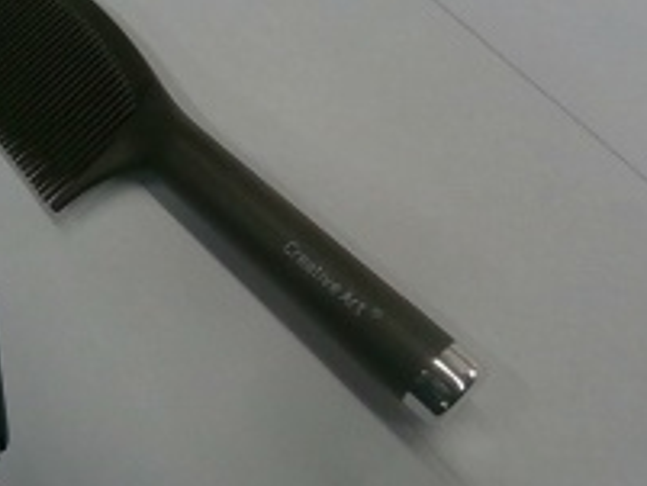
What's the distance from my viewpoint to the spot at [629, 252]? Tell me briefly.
It's about 0.186 meters away.
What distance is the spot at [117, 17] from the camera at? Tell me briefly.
About 0.225 meters.
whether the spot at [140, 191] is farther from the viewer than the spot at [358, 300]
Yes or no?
yes
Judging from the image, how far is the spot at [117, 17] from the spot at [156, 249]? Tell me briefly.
Somewhere around 0.084 meters.
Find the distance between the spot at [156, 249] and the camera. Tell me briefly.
That's 0.191 meters.
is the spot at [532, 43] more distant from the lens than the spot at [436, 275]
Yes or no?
yes
